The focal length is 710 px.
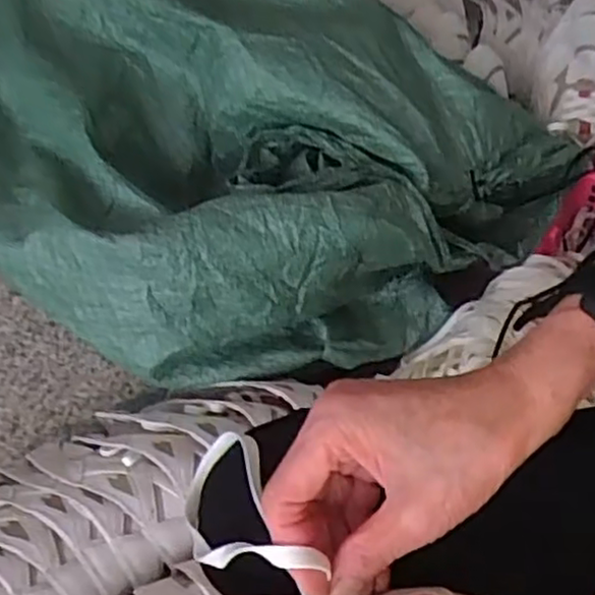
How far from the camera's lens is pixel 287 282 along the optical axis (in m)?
0.692

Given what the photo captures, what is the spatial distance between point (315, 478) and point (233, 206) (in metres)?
0.405

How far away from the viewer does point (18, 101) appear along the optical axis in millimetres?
730

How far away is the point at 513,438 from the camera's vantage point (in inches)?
11.08

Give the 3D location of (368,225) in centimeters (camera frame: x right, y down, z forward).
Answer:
(7.0, -6.9, 69.0)

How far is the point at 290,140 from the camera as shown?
2.475 feet

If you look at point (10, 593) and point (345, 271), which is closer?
point (10, 593)

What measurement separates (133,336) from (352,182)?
25.8cm

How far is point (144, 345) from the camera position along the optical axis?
690mm

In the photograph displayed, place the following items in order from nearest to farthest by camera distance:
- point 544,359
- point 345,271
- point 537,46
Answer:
point 544,359
point 345,271
point 537,46

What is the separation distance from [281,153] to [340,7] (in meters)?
0.161

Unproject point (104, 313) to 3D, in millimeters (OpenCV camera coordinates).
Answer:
(-175, 16, 678)

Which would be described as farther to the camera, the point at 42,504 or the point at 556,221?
the point at 556,221

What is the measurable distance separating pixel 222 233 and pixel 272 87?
160mm

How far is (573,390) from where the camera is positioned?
29.1 centimetres

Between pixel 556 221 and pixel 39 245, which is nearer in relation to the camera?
pixel 39 245

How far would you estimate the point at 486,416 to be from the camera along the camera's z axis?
283 mm

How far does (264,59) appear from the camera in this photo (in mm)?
706

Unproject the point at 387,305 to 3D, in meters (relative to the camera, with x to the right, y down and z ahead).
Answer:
(0.103, 0.010, 0.808)

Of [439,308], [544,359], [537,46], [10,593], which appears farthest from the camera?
[537,46]

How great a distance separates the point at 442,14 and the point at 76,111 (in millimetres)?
440

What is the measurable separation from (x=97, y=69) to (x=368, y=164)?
0.292 meters

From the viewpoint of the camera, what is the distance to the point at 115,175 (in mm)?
684
